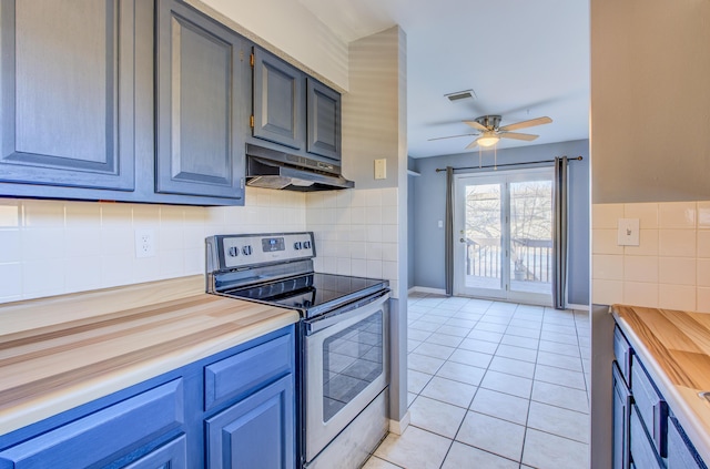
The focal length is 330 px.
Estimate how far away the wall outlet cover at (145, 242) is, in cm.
144.3
